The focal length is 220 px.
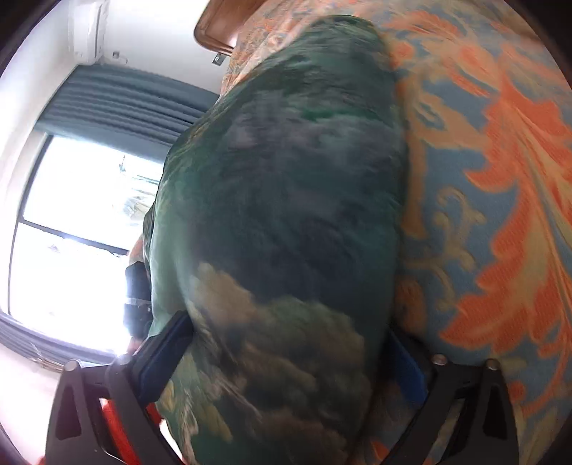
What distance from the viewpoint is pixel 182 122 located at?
179.3 cm

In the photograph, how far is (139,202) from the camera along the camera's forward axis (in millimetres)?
2075

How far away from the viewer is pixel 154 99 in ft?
5.225

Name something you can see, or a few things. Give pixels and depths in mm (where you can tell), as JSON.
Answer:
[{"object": "brown wooden headboard", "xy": [218, 25]}, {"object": "bright window", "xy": [72, 233]}, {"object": "grey-blue curtain", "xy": [118, 104], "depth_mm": 1346}]

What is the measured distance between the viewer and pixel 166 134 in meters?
1.686
